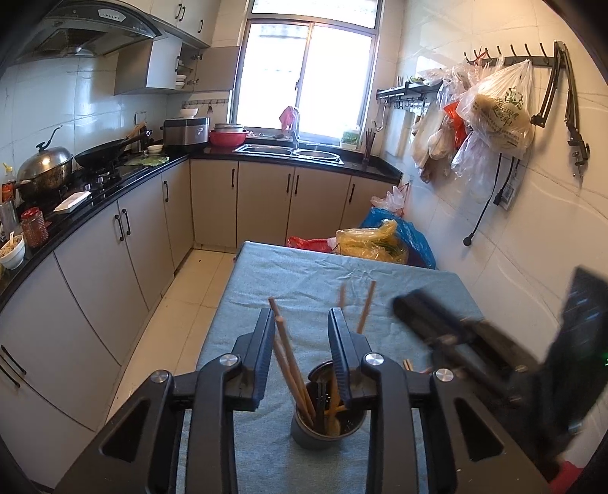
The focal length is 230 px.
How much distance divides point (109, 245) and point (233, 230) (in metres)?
1.015

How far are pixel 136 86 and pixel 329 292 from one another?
1581mm

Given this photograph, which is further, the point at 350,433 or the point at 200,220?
the point at 200,220

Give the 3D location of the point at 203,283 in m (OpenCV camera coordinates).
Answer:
(-0.662, 0.198, 1.466)

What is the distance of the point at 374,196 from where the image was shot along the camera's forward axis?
150.2 cm

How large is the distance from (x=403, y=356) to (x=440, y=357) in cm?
35.4

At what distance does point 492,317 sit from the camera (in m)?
0.564

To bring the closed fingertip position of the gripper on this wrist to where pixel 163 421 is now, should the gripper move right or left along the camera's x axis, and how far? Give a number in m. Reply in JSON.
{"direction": "left", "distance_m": 0.043}

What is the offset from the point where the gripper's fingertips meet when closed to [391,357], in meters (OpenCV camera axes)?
(0.173, 0.164, 0.264)

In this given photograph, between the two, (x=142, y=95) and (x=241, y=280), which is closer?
(x=241, y=280)

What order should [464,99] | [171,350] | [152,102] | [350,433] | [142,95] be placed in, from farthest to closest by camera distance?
[152,102], [142,95], [171,350], [464,99], [350,433]

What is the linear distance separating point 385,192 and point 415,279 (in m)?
1.016

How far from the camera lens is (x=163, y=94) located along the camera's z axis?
1.428 meters

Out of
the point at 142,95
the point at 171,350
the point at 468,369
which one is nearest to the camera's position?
the point at 468,369

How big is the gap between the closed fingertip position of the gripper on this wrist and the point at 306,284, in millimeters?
412

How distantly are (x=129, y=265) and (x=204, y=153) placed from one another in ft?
2.918

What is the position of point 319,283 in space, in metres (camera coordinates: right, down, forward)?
(0.042, 0.070, 0.551)

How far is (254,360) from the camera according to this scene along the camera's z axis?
0.082m

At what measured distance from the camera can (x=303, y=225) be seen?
1648mm

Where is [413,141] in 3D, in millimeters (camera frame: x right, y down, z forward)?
(643, -651, 1123)

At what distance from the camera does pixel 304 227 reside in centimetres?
165.2

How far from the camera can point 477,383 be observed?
3.18 inches

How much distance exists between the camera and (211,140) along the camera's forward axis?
1.540 meters

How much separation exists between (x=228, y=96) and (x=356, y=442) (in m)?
2.200

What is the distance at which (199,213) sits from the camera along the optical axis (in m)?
1.603

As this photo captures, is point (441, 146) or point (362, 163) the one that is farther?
point (362, 163)

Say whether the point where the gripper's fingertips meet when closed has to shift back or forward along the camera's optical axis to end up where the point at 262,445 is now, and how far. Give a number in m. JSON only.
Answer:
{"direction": "forward", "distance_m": 0.106}
